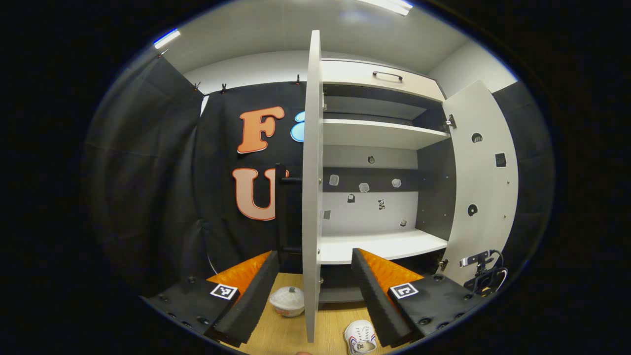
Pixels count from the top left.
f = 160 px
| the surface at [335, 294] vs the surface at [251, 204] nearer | The surface at [335, 294]. |
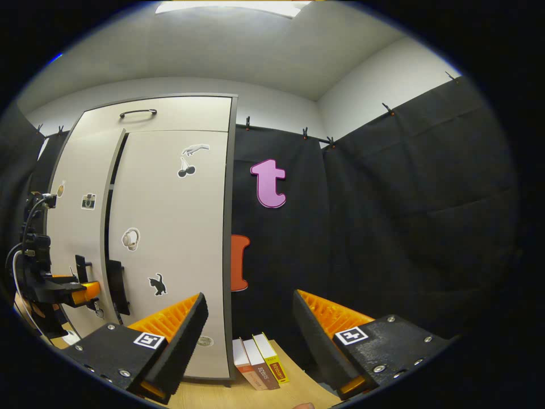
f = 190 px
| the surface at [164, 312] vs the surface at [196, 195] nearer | The surface at [164, 312]. |
